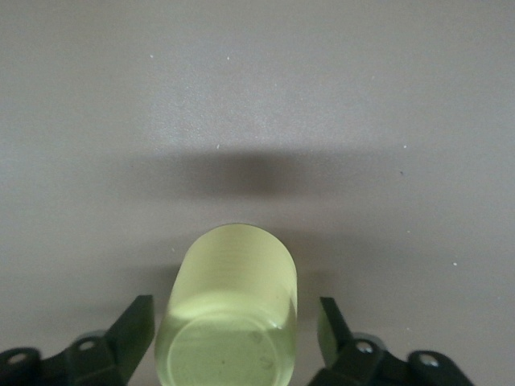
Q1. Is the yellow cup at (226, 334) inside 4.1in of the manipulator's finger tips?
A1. yes

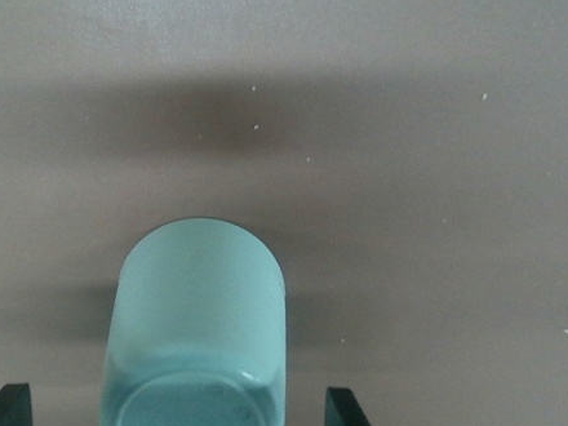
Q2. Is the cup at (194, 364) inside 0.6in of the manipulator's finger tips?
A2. no

